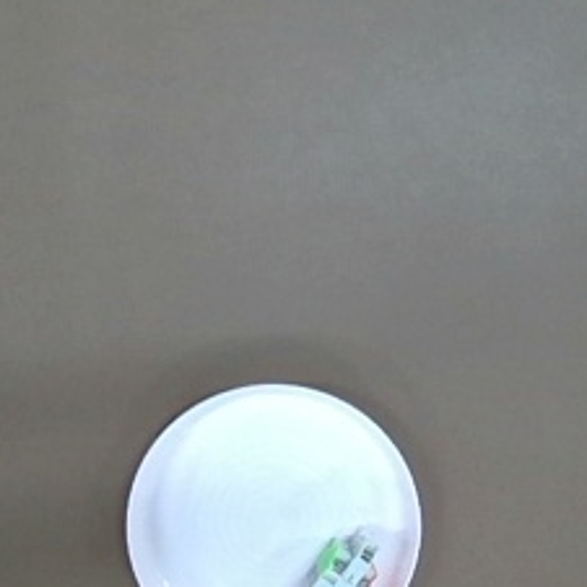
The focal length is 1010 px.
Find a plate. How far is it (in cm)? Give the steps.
Pixel: (263, 471)
Opposite edges: (128, 527), (419, 527)
Apparent size = 419 − 128 = 291 px
Physical size ≈ 18.3 cm
Depth = focal length × physical size ÷ apparent size = 1010 × 18.3 ÷ 291 = 63.5 cm
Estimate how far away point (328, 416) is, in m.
0.629
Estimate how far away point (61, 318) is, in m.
0.632
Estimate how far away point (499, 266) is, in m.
0.625
